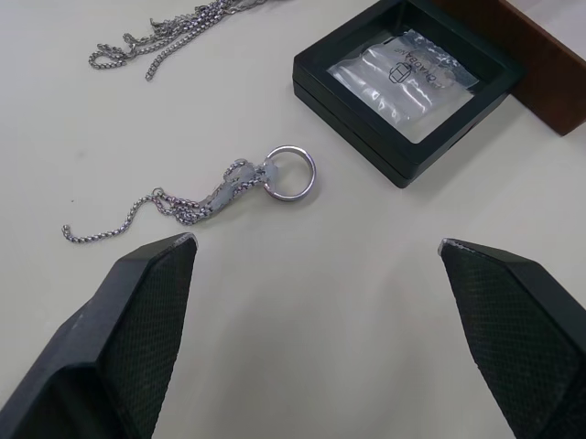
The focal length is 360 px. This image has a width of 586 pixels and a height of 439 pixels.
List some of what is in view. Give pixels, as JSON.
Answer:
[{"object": "ring", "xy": [313, 168]}]

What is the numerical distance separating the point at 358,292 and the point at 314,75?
87 millimetres

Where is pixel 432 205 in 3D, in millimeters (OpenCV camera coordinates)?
(56, -5, 142)

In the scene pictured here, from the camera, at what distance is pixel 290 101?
0.527 feet

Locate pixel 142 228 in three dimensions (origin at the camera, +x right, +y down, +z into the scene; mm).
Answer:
(-58, 4, 138)

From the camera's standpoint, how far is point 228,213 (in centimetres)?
13.9

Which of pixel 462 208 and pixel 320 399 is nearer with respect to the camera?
pixel 320 399

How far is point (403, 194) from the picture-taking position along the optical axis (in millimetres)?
143

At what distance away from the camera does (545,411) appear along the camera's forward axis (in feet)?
0.21

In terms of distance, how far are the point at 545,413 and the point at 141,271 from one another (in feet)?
0.26

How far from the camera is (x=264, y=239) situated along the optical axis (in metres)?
0.14

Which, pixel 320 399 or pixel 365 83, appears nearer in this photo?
pixel 320 399

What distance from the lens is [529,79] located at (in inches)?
5.94

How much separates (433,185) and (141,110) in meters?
0.13

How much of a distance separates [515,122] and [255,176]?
0.388 ft

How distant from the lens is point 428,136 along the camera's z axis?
13.3cm

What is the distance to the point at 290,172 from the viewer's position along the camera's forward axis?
14.6 centimetres
